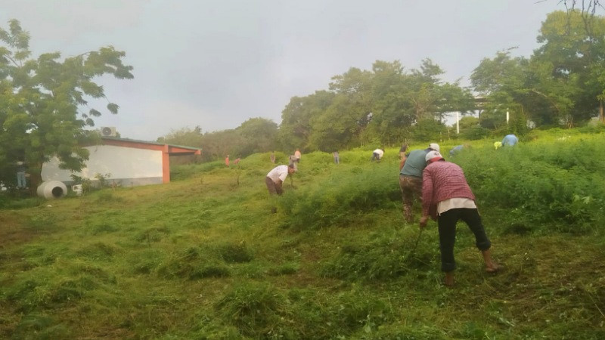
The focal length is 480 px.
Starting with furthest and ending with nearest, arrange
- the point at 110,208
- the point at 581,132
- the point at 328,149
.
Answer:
the point at 328,149 > the point at 581,132 > the point at 110,208

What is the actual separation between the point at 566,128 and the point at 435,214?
23.0 meters

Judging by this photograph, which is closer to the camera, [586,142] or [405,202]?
[405,202]

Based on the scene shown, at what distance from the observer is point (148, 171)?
2512 cm

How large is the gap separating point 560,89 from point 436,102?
21.3ft

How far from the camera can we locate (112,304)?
18.1 ft

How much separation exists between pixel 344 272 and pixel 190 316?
215cm

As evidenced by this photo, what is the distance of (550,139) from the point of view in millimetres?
17531

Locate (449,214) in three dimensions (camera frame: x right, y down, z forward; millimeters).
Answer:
(1577, 482, 5184)

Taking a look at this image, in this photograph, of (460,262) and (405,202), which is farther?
(405,202)

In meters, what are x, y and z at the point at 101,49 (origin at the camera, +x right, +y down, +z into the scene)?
(-10.08, -6.06, 24.28)

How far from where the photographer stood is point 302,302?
4.91 m

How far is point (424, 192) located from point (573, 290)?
172 centimetres

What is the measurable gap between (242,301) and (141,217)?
30.7 feet

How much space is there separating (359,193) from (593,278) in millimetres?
4927

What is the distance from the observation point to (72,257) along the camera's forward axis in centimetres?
806

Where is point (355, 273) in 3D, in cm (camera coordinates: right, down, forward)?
(66, 130, 604)

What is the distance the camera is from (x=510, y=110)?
2550cm

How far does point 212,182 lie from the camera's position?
69.3 ft

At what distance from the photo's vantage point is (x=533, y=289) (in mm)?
4711

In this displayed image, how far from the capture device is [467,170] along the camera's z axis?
9.34m

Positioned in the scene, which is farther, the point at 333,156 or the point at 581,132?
the point at 333,156

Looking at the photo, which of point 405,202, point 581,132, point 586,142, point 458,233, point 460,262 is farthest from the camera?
point 581,132
